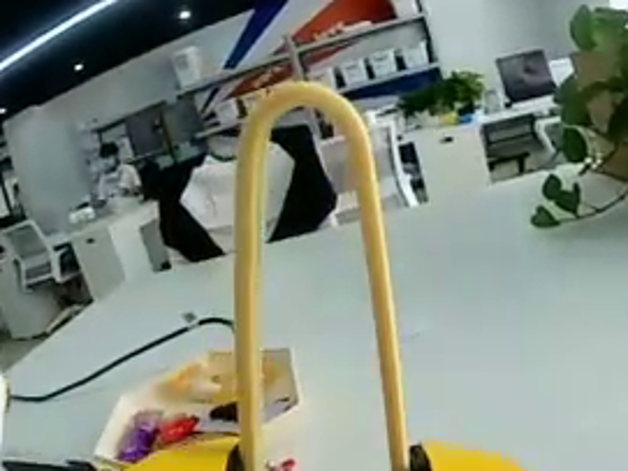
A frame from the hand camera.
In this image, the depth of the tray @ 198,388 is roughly 48 cm.
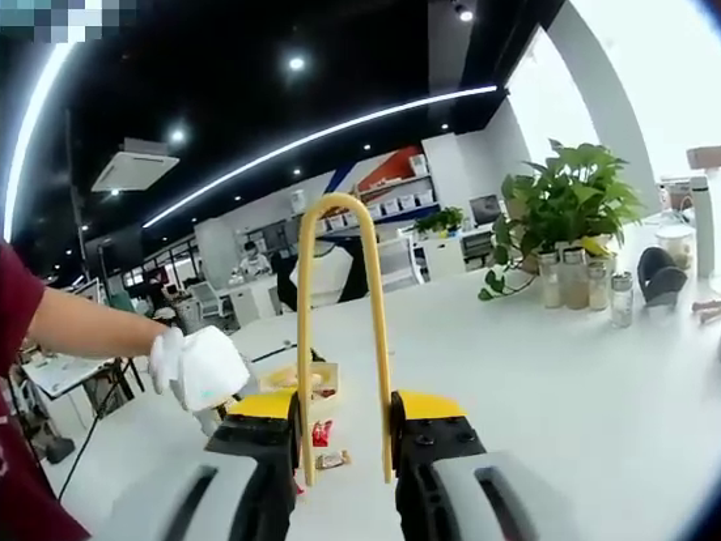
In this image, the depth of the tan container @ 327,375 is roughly 49 cm.
